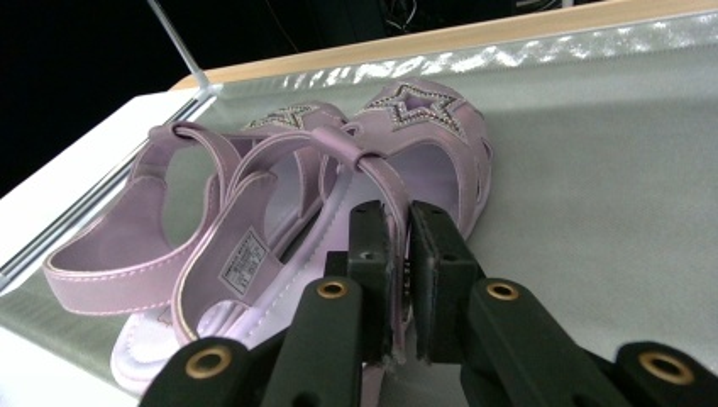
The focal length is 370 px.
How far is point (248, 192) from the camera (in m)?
0.108
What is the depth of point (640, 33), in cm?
21.1
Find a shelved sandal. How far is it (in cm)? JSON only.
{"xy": [425, 124], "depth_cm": 13.3}
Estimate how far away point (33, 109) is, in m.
0.724
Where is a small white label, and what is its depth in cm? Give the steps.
Location: (243, 265)
Endpoints: (231, 286), (256, 240)
Size in pixels = √((256 - 231)² + (286 - 240)²) = 52 px
Real size ≈ 1.5 cm
Depth = focal length × real size / size in pixels = 370 × 1.5 / 52 = 10.7 cm
